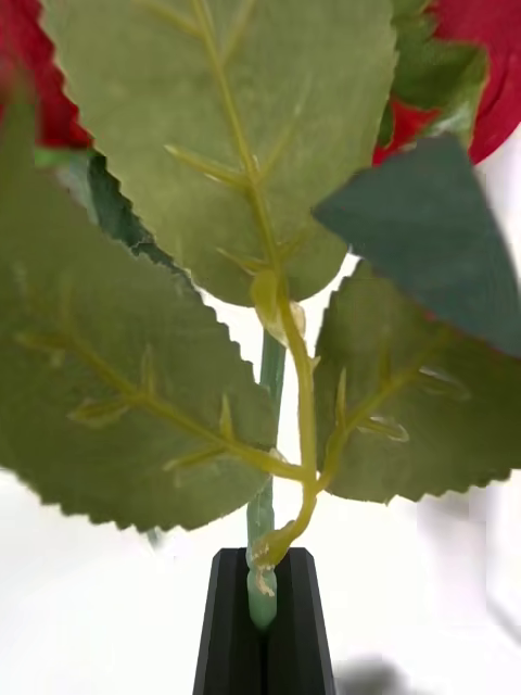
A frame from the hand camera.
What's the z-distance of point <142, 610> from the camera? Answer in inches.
12.9
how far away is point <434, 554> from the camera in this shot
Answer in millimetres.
298
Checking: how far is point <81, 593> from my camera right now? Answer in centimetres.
32.4
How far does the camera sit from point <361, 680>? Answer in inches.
13.7
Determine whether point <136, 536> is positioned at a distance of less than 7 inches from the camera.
No
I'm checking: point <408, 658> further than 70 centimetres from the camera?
No
